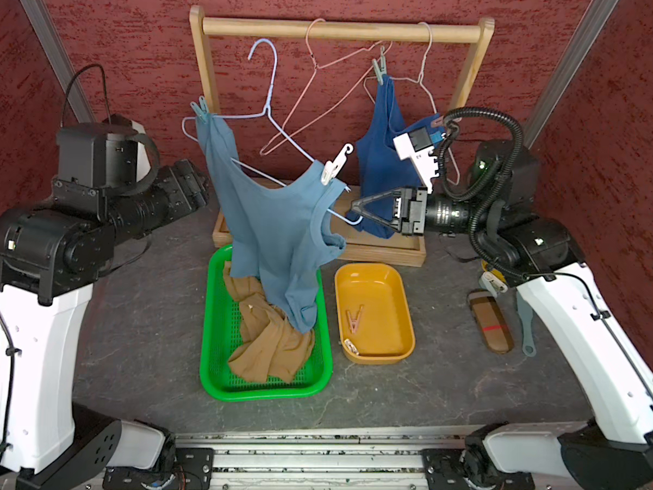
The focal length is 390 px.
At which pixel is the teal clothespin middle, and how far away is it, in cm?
(381, 73), 86.6 cm
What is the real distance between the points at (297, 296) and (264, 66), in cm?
55.1
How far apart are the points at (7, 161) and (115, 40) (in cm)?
36.3
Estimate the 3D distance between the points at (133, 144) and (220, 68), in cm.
63.2
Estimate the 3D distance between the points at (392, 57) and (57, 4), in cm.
74.9
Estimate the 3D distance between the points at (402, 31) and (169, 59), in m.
0.542
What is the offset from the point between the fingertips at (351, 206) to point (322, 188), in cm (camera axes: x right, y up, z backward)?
-4.1, 3.0, -2.3
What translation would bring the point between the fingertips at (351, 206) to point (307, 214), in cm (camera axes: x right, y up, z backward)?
-6.2, -0.9, -6.1
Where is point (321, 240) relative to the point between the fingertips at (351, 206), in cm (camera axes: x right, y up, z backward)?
-3.6, -5.3, -10.4
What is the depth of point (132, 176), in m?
0.403
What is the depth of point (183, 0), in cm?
83.5
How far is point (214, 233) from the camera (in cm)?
106.4
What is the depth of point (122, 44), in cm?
91.3
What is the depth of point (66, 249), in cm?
32.9
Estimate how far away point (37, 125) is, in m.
0.875
